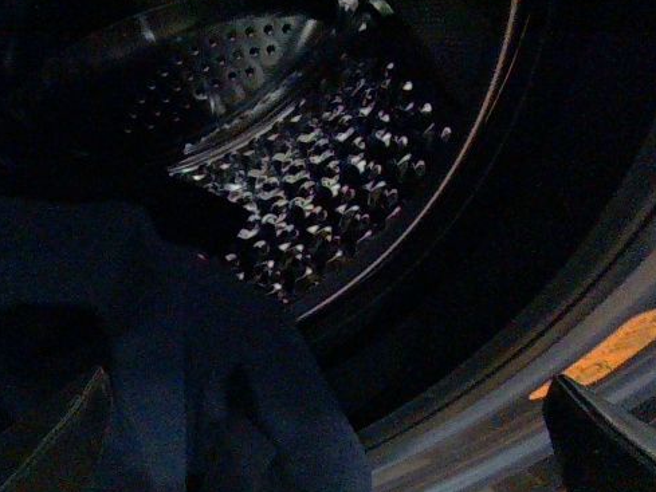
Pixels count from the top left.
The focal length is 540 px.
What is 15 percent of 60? 15 percent of 60 is 9.
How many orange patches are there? One
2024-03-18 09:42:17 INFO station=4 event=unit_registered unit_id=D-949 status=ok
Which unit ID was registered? D-949
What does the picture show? A dim close-up of the inside of a washing machine's metal drum, with dark blue fabric at the lower left.
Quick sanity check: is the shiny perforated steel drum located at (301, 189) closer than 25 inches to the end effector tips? yes
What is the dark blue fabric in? The opening of a washing machine
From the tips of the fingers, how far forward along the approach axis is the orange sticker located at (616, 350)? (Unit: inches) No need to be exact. 4 inches
